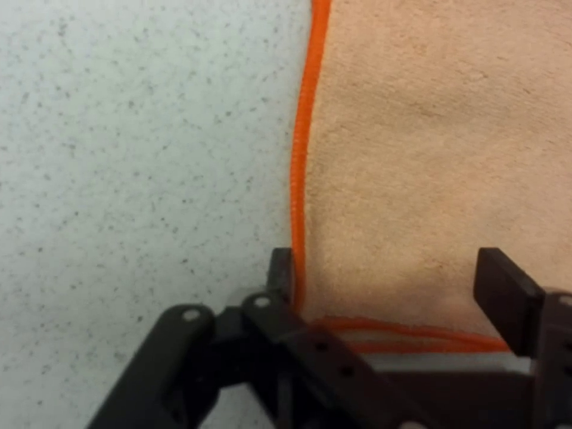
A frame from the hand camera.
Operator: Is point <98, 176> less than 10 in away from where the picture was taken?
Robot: yep
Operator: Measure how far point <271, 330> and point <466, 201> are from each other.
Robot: 4.6 in
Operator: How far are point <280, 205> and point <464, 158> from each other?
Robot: 3.1 in
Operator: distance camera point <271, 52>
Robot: 6.6 in
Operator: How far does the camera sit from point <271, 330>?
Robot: 4.2 in
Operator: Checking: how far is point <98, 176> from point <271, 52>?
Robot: 3.2 in
